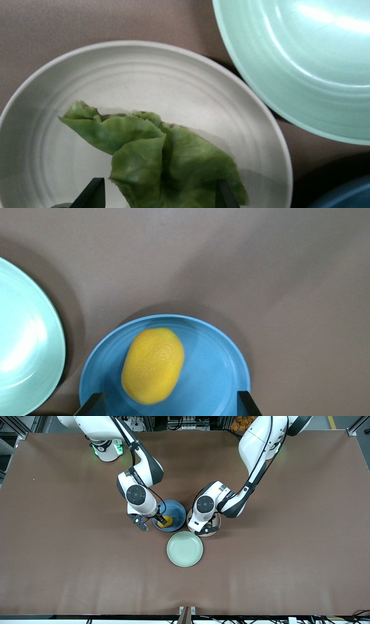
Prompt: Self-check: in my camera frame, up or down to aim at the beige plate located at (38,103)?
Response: up

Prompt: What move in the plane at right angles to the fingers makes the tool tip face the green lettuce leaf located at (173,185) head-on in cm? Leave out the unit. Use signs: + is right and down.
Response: (0.9, -0.8)

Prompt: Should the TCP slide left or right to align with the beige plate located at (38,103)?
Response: left

